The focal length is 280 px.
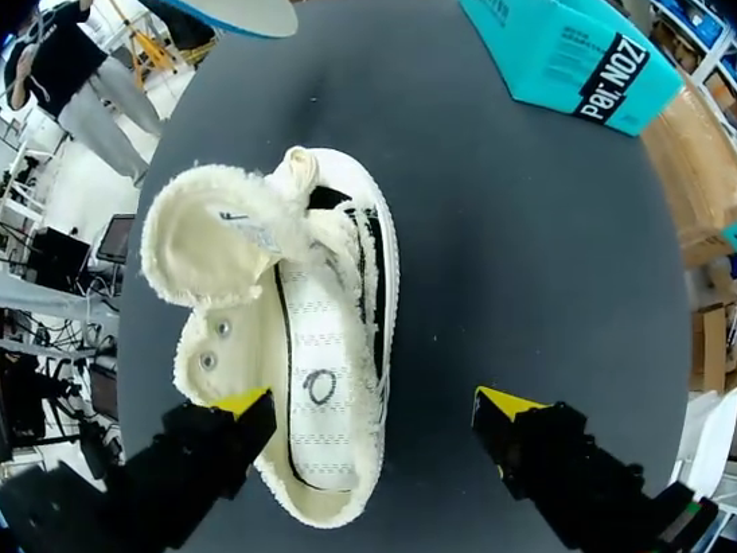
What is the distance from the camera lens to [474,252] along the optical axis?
0.212 metres

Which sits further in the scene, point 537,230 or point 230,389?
point 537,230

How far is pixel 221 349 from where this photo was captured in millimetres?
123

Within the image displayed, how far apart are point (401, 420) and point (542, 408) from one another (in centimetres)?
14.0

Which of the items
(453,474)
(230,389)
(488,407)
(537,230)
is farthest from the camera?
(537,230)

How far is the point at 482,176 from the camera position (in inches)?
8.95

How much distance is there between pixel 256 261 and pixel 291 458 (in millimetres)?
137

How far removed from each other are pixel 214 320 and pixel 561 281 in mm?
253

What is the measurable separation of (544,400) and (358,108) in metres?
0.321

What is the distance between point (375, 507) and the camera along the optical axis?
171 millimetres

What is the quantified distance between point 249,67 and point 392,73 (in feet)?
0.676

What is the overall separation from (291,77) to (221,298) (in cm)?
30.2

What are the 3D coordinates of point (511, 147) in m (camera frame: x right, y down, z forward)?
(0.142, -0.129, 0.234)

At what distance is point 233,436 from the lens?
0.203ft

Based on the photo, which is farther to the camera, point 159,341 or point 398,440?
point 159,341

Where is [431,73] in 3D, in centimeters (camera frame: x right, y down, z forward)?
(7.3, -23.9, 26.4)

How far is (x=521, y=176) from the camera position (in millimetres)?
226

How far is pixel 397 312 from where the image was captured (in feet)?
0.675

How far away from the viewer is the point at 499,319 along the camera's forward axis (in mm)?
199

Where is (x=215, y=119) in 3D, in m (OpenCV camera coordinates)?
(-0.187, -0.194, 0.271)

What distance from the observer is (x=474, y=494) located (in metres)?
0.168

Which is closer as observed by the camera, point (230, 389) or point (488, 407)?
point (488, 407)

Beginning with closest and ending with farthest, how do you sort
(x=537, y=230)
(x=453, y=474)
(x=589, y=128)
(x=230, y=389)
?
(x=230, y=389)
(x=453, y=474)
(x=537, y=230)
(x=589, y=128)
